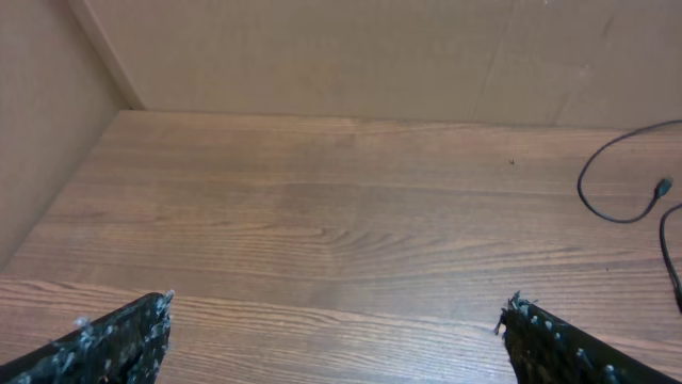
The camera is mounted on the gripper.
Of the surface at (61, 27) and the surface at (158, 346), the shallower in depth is the surface at (158, 346).
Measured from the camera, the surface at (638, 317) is 43.3cm away.
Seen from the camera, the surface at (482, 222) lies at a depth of 52.7cm.
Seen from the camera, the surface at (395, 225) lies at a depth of 53.0cm.
